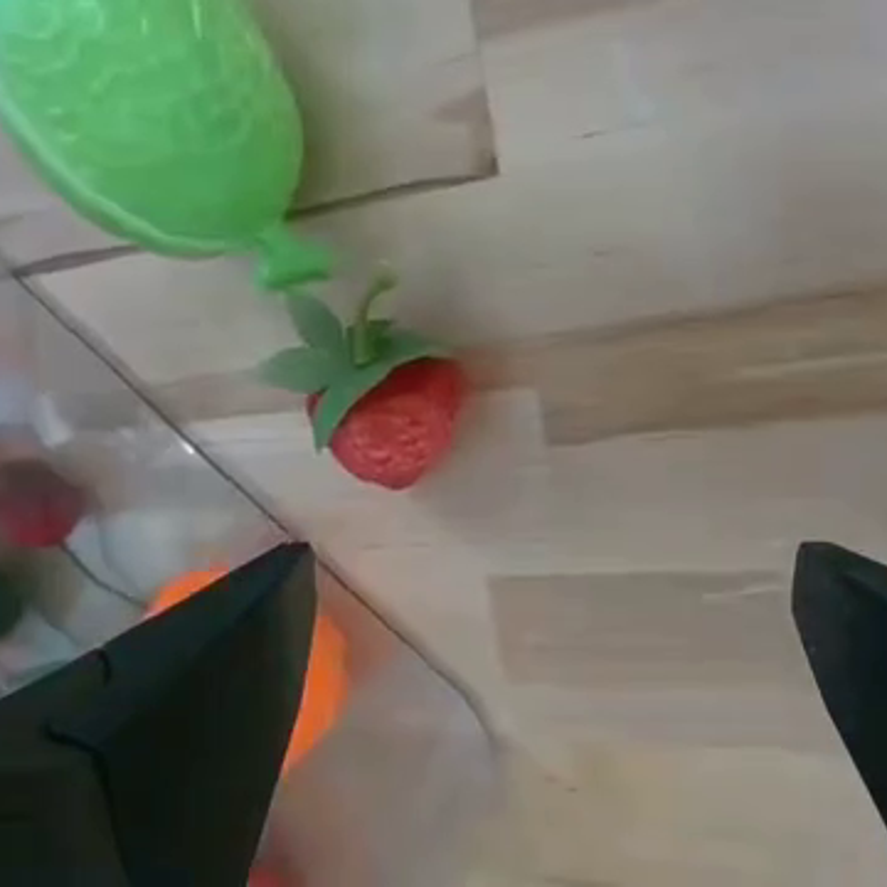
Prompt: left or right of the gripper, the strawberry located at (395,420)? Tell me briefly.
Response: Left!

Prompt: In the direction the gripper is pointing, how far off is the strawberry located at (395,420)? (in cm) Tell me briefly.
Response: Still 5.5 cm.

